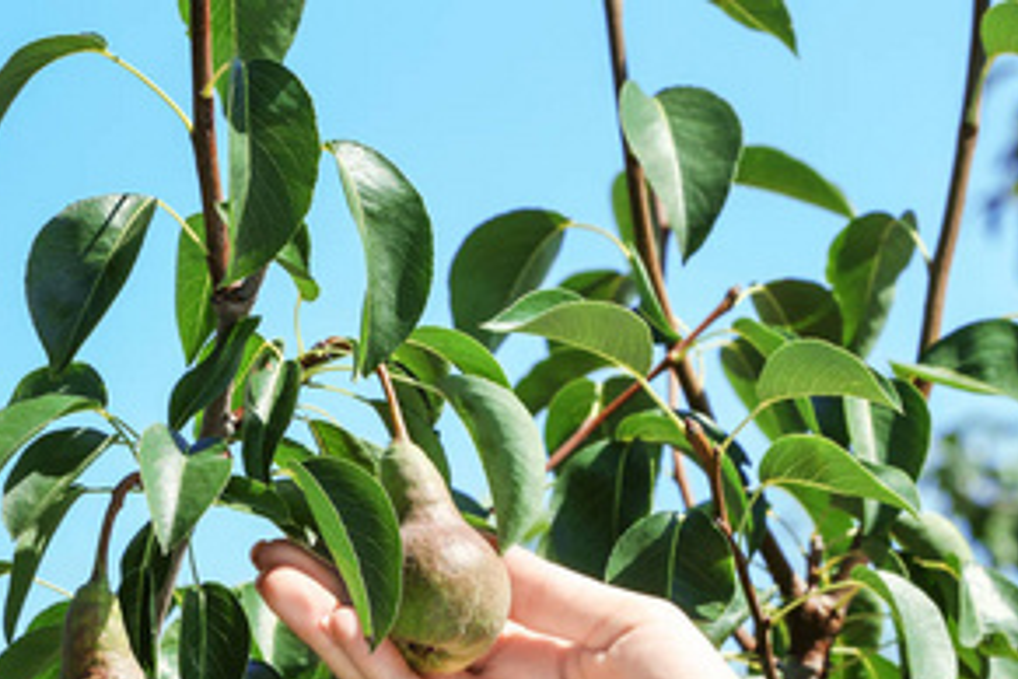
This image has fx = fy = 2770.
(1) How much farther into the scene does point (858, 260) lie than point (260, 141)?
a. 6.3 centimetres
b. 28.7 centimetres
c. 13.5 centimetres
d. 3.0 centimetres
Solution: b. 28.7 centimetres
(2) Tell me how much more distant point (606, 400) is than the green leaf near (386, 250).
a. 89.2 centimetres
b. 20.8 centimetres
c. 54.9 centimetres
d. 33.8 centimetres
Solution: b. 20.8 centimetres
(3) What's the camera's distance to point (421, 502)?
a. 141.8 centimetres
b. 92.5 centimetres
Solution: b. 92.5 centimetres
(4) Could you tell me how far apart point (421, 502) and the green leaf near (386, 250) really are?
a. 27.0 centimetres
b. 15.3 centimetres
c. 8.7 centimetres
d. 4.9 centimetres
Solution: c. 8.7 centimetres
